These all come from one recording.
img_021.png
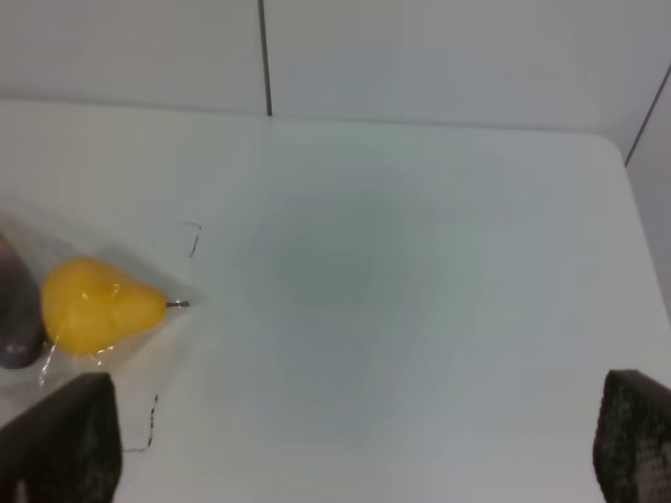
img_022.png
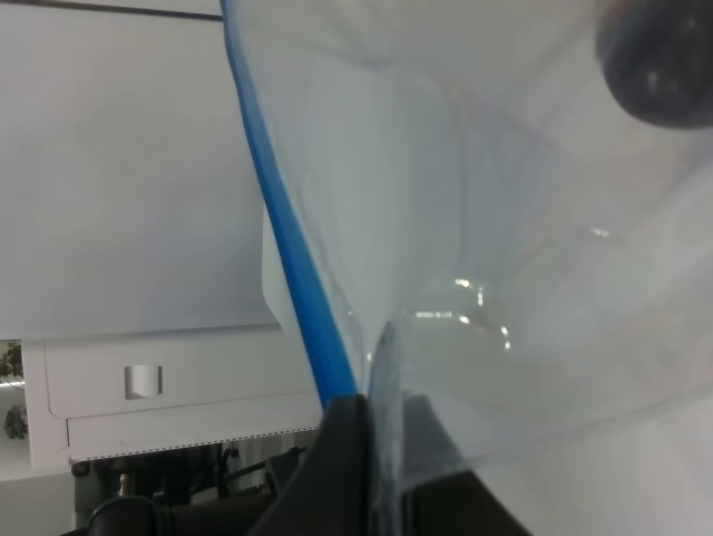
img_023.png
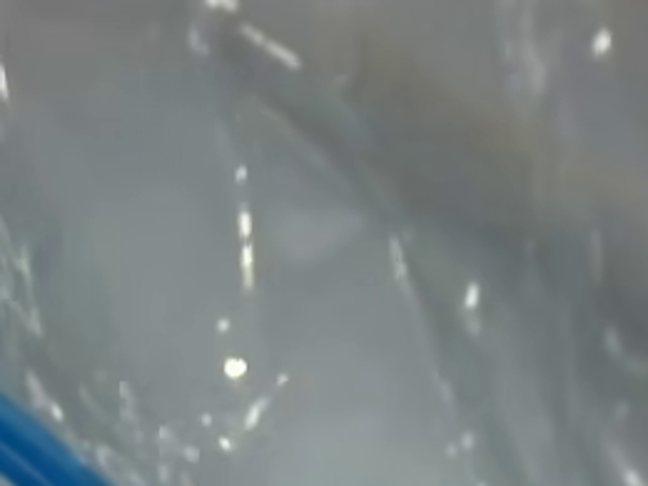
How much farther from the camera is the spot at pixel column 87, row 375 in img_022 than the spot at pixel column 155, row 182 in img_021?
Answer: 862 mm
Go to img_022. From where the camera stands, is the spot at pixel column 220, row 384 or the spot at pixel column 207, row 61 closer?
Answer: The spot at pixel column 207, row 61
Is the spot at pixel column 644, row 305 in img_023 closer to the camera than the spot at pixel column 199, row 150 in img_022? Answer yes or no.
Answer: Yes
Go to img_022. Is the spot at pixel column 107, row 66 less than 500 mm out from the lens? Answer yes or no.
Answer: No
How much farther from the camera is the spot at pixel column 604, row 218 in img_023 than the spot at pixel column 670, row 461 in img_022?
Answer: 66 mm
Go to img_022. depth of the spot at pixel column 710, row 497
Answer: 93 mm
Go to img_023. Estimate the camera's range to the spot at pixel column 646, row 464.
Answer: 160 mm
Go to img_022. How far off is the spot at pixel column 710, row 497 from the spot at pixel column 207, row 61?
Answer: 741 mm
